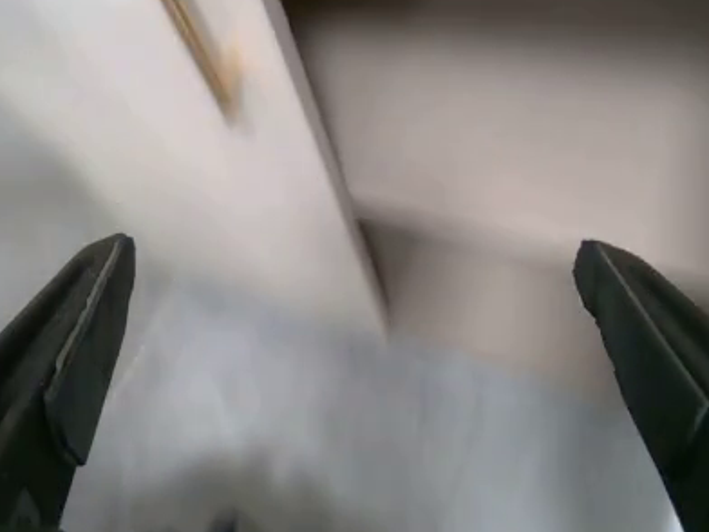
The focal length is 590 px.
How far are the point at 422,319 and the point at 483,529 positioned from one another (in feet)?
0.919

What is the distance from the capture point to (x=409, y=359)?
87.9cm

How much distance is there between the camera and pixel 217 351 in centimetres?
95.3

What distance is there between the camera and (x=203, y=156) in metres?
0.517

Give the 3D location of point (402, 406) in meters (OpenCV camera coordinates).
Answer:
(0.067, 0.201, 0.850)

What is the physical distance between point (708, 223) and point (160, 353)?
0.804 m

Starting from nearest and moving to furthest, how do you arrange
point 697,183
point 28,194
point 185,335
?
point 697,183, point 28,194, point 185,335

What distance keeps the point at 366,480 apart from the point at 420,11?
1.975 feet

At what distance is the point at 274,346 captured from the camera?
3.070ft

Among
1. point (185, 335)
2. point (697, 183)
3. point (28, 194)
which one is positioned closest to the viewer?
point (697, 183)

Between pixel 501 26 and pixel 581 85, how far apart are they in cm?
11.5

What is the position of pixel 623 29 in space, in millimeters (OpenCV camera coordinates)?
(261, -231, 589)

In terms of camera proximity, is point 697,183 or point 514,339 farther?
point 514,339

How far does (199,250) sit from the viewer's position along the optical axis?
2.447 ft

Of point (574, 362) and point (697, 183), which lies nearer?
point (697, 183)

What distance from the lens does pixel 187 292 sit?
1012 mm

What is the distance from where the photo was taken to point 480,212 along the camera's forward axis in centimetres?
51.6

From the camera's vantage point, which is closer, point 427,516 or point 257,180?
point 257,180

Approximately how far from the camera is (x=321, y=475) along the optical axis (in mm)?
834

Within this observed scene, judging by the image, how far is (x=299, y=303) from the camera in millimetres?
768

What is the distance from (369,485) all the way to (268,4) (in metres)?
0.664

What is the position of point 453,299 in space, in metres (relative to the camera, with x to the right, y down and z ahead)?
(0.125, 0.043, 0.769)

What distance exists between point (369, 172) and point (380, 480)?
0.463 m
